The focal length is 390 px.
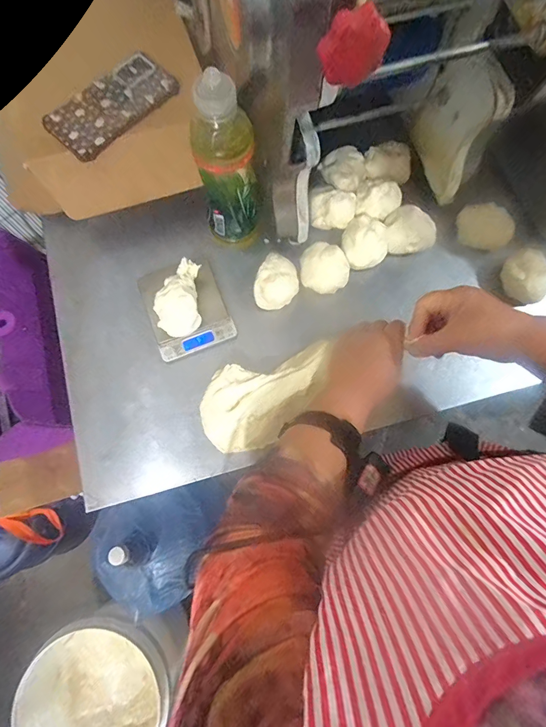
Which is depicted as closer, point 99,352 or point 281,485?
point 281,485

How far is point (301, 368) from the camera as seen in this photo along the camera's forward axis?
47.4 centimetres

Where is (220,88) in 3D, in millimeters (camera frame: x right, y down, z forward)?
(-48, -252, 354)

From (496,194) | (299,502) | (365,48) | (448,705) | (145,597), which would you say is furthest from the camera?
(145,597)

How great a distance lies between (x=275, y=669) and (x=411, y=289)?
483 mm

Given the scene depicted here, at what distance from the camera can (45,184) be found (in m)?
0.493

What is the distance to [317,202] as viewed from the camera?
1.767 feet

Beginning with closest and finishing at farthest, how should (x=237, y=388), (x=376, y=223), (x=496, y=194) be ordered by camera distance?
(x=237, y=388)
(x=376, y=223)
(x=496, y=194)

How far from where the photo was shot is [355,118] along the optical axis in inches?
18.57

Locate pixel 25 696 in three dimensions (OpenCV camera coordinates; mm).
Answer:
(-536, 724, 836)

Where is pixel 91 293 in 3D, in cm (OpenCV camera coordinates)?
(-25.5, -9.9, 54.2)

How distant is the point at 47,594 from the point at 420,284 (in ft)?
4.665

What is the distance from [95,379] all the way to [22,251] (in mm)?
246

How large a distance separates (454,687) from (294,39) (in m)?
0.379

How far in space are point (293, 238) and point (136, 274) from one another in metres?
0.229

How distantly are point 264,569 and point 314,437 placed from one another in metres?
0.134

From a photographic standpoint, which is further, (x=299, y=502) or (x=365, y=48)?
(x=299, y=502)

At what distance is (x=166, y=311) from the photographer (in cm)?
48.4

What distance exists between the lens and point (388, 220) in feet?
1.771

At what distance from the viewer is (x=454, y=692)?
139mm

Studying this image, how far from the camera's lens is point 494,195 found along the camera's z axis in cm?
60.9

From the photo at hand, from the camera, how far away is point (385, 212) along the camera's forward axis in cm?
54.1

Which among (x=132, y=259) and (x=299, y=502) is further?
(x=132, y=259)
